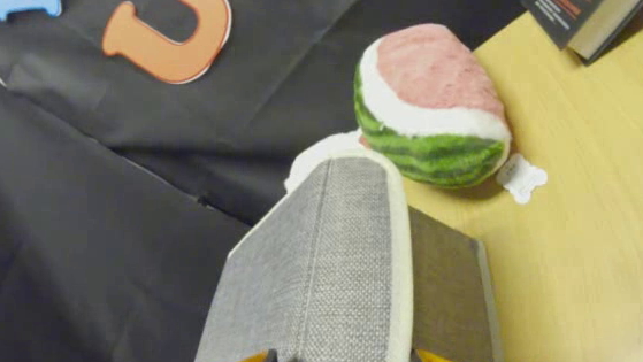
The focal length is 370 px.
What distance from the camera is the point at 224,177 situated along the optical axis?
3.097 feet

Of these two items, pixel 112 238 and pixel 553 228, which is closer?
pixel 553 228

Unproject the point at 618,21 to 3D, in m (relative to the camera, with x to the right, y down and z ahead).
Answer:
(0.283, -0.185, 0.239)

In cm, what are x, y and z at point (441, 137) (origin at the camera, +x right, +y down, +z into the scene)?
(10.2, -4.4, 30.5)

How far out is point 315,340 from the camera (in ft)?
0.46

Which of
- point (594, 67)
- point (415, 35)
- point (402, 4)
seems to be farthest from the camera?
point (402, 4)

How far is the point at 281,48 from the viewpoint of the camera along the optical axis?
0.69 m

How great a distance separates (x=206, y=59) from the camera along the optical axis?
729mm

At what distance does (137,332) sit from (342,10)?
0.93 metres

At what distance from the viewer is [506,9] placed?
1.760 feet

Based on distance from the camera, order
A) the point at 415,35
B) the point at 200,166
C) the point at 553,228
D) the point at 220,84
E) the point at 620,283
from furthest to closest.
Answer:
the point at 200,166, the point at 220,84, the point at 415,35, the point at 553,228, the point at 620,283

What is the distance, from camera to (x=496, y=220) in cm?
30.6

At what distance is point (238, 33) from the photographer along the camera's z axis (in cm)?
68.2

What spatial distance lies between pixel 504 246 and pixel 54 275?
3.074 feet

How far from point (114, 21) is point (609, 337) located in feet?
3.32

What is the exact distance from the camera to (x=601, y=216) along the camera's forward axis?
208 mm

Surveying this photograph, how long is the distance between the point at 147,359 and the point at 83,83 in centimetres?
81.8

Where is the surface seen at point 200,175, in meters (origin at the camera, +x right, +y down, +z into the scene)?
(-0.321, -0.019, 0.949)

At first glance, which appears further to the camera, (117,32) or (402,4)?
(117,32)

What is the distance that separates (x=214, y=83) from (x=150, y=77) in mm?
174

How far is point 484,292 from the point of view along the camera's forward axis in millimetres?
253

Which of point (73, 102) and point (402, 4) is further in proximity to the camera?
point (73, 102)

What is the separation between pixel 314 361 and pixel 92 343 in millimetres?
862
